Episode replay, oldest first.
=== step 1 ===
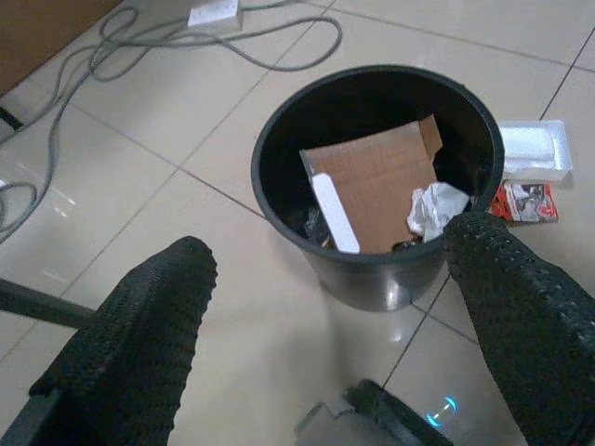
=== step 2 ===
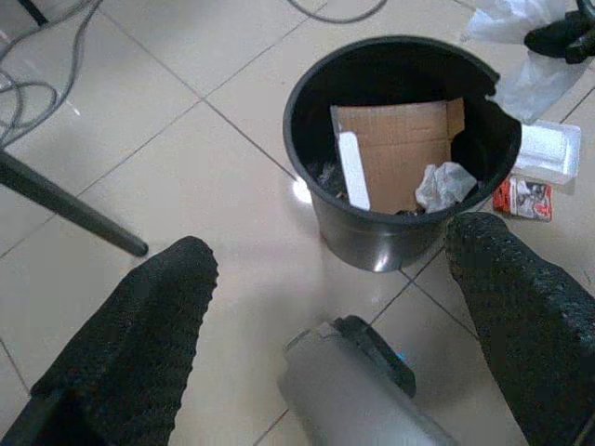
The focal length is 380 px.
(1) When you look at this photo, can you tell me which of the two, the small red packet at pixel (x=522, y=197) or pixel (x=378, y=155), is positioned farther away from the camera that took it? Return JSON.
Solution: {"answer": "small red packet at pixel (x=522, y=197)"}
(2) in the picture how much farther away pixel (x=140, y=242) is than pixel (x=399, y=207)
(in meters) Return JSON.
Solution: {"answer_m": 0.14}
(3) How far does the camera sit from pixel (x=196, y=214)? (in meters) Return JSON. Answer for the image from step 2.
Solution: {"answer_m": 0.70}
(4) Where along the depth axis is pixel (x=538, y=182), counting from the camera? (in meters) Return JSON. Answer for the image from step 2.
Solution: {"answer_m": 0.65}
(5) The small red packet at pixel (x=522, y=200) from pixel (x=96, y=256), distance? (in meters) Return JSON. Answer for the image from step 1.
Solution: {"answer_m": 0.78}
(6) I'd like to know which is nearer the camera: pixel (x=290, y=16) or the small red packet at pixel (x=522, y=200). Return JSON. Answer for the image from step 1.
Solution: {"answer": "small red packet at pixel (x=522, y=200)"}
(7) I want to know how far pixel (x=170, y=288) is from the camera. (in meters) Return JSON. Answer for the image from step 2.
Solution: {"answer_m": 0.08}
